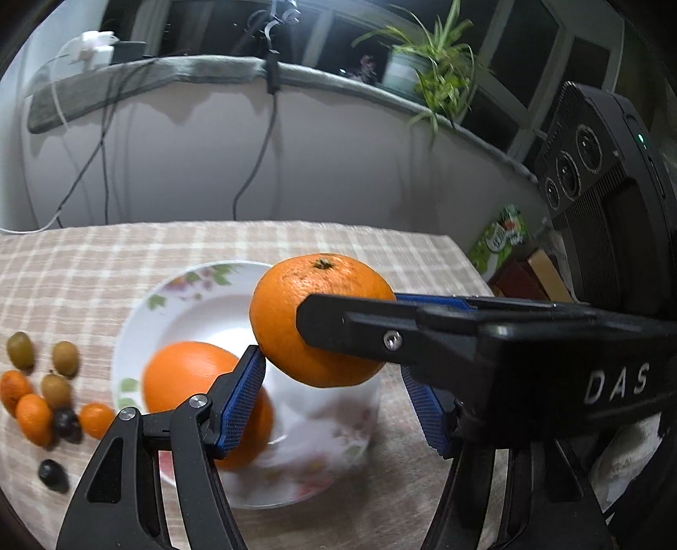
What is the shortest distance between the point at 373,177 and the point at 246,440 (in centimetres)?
49.0

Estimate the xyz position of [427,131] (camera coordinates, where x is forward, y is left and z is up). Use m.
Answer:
(0.430, -0.185, 0.297)

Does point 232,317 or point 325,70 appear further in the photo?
point 325,70

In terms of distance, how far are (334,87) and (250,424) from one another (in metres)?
0.43

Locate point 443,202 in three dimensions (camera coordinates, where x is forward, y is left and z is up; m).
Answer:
(0.596, -0.277, 0.199)

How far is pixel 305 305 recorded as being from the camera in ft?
0.29

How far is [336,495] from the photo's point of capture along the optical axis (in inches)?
5.01

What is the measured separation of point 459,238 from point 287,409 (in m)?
0.74

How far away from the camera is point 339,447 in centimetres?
13.4

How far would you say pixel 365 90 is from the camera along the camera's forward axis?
1.118ft

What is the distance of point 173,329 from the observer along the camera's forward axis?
0.16m

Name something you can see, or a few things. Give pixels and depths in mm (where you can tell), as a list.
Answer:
- flowered china plate (141,308): 147 mm
- checked-cloth bench (85,262)

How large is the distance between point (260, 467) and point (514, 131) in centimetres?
211.2

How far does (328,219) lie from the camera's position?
0.53 m

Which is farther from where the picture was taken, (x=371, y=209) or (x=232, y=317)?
(x=371, y=209)

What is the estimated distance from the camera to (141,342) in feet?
0.45

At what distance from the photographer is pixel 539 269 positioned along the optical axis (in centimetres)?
59.4

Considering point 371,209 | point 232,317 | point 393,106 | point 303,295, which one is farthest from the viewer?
point 371,209
